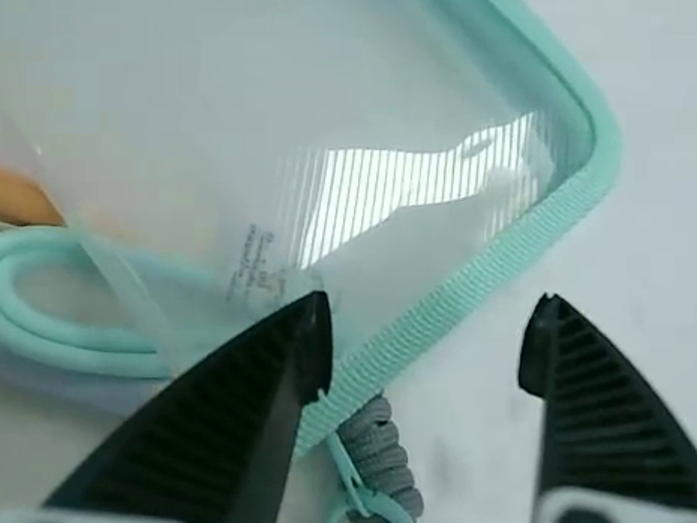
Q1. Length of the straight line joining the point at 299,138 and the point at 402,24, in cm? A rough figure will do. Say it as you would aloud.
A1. Five centimetres

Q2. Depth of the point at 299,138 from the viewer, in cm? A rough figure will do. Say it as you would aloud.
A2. Nineteen centimetres

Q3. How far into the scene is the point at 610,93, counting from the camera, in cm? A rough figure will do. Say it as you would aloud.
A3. Twenty-one centimetres

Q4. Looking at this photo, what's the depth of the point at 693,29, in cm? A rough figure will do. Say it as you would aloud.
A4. Twenty-two centimetres

